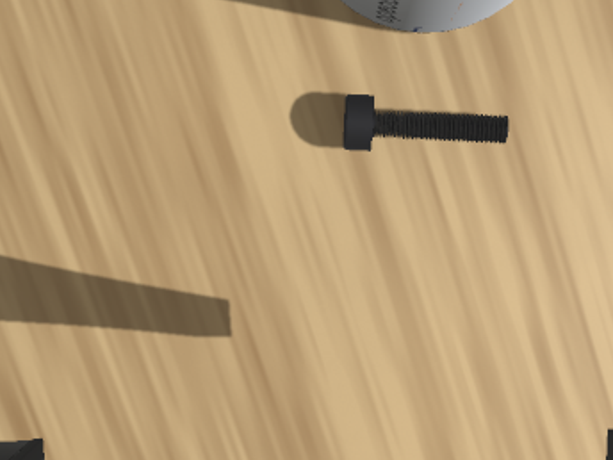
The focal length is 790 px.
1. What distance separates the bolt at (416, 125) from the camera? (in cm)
21.8cm
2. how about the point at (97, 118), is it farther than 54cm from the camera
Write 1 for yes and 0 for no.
0
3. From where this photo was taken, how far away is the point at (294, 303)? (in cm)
23.2cm
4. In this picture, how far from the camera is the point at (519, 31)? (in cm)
22.6cm
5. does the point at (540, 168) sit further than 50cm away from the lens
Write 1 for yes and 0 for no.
0
